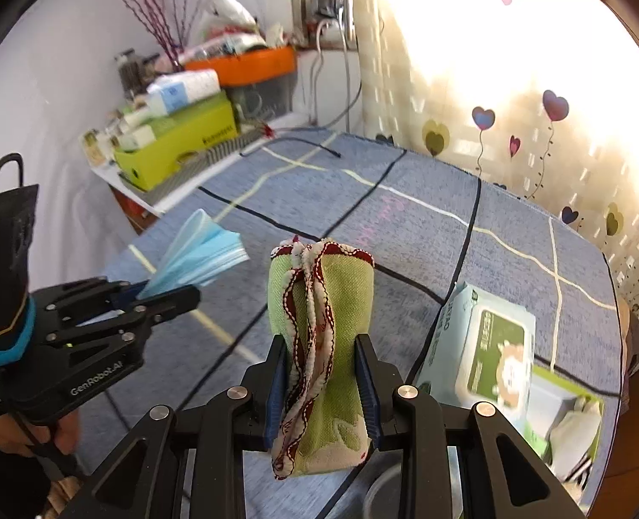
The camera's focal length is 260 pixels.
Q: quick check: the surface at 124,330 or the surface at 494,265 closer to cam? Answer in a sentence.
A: From the camera's viewpoint, the closer of the surface at 124,330 and the surface at 494,265 is the surface at 124,330.
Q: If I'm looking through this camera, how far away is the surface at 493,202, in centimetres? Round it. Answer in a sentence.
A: The distance from the camera to the surface at 493,202 is 38cm.
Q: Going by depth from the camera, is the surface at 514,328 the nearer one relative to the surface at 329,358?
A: No
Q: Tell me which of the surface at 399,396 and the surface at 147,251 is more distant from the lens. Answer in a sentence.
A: Of the surface at 399,396 and the surface at 147,251, the one farther from the camera is the surface at 147,251.
